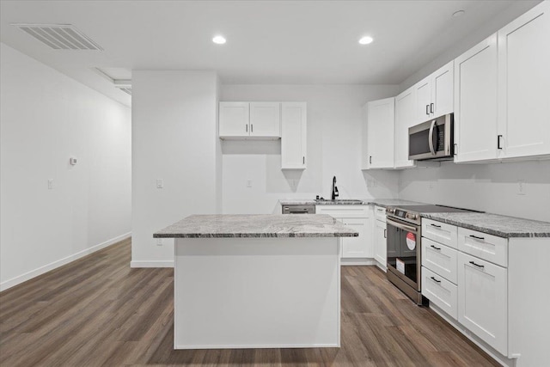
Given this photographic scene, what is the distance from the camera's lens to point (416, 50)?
3.44m

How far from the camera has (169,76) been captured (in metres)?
4.00

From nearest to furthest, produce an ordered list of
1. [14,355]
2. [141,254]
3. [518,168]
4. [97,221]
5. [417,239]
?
[14,355] → [518,168] → [417,239] → [141,254] → [97,221]

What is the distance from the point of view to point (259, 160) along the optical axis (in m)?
4.60

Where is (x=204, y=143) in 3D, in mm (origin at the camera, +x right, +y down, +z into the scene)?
(-982, -560, 4016)

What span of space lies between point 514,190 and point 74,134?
18.1 ft

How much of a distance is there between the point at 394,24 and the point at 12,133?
14.3ft

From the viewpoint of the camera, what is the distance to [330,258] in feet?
6.80

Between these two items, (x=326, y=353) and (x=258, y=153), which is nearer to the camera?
(x=326, y=353)

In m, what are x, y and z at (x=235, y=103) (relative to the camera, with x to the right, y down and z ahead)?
(-0.57, -1.16, 4.22)

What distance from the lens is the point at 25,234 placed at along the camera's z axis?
352 centimetres

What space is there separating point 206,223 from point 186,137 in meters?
2.16

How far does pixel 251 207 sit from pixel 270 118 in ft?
4.66

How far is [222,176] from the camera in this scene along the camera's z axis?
181 inches

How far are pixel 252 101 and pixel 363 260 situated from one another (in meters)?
2.88

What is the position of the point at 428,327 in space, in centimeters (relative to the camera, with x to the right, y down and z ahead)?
(129, 120, 243)

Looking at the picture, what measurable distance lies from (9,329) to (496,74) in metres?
4.38

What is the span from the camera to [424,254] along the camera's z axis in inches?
108

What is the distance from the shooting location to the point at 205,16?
107 inches

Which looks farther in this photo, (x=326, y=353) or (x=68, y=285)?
(x=68, y=285)

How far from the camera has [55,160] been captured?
403 centimetres

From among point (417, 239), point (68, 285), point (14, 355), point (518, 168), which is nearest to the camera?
point (14, 355)
